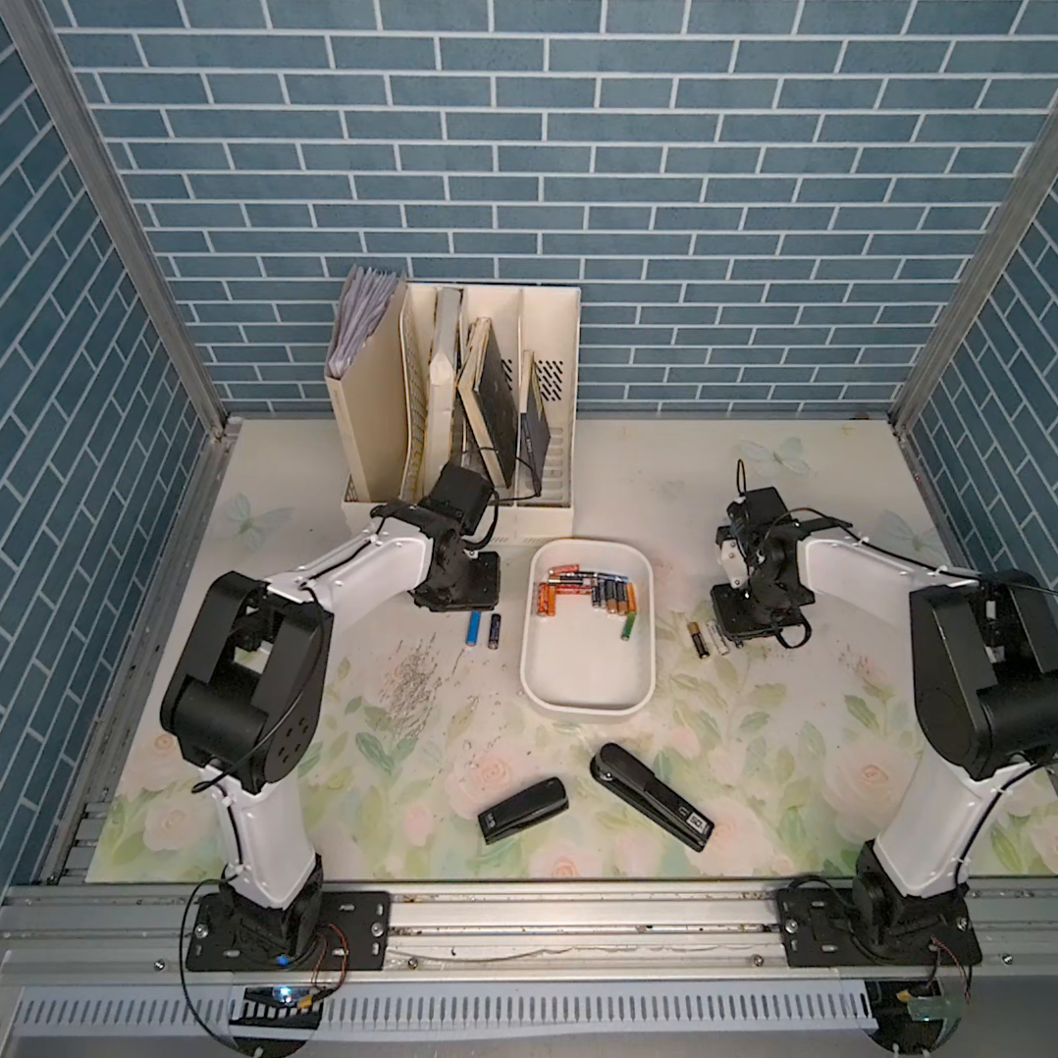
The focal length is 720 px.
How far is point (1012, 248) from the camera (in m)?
0.998
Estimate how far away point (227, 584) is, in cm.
52.0
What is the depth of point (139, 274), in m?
1.028
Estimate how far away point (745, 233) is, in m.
1.009
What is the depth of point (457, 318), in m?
0.981
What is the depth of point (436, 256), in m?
1.036
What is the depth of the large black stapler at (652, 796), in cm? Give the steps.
Edge pixels: (591, 753), (713, 838)
Actual size ≈ 15.8 cm
Apparent size = √((713 − 591)² + (838 − 753)²) = 149 px
Distance = focal length × actual size ÷ apparent size = 720 × 15.8 ÷ 149 = 76.3 cm
